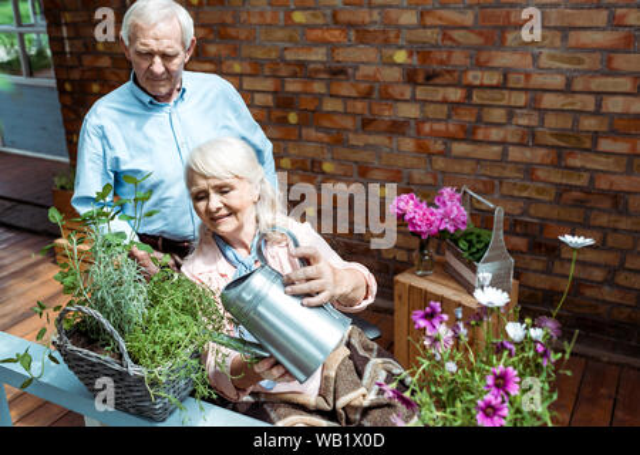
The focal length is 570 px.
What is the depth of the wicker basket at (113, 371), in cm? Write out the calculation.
Endpoints: (56, 318), (181, 408)
Real span ≈ 26.9 cm
Span in pixels = √((181 − 56)² + (408 − 318)²) = 154 px
Distance from the camera = focal length × real span ÷ span in pixels = 570 × 26.9 ÷ 154 = 99.6 cm
